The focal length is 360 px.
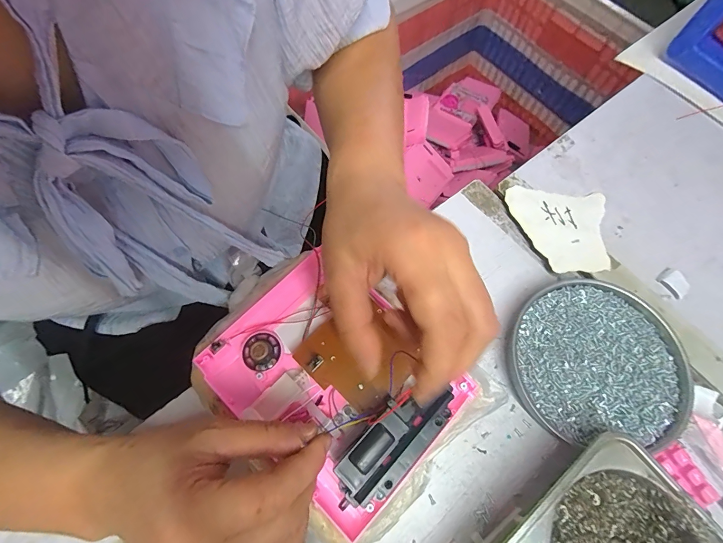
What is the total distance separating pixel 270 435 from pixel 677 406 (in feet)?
1.003

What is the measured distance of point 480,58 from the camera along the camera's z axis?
122.7 cm

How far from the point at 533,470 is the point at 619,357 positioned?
0.386 ft

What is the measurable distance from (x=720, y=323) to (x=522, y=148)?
0.966 metres

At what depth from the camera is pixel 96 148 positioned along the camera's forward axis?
18.0 centimetres

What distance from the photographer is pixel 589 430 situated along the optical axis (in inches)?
10.83

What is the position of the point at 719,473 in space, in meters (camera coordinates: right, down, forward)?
(0.275, 0.154, 0.276)

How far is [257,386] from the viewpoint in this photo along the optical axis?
268mm

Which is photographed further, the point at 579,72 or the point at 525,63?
the point at 525,63

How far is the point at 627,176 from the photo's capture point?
37.6cm

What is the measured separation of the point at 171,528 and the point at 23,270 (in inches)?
6.42

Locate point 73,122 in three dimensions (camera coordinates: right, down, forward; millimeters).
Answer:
(-138, -72, 173)

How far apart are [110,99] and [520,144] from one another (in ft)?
3.964

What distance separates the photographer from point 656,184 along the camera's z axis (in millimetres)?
374

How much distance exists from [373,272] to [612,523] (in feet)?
0.747

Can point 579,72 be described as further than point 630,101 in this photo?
Yes

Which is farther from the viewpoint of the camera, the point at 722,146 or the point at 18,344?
the point at 18,344

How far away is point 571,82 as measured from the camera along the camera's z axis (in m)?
1.030

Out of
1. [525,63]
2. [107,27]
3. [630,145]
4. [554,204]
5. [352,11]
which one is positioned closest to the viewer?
[107,27]

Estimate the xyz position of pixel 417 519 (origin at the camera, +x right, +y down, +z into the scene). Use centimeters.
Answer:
(4.2, 18.3, 26.7)

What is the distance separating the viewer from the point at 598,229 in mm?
348

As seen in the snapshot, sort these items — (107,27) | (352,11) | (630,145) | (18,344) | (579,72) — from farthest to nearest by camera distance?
(579,72) → (18,344) → (630,145) → (352,11) → (107,27)

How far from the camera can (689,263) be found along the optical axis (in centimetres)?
33.7
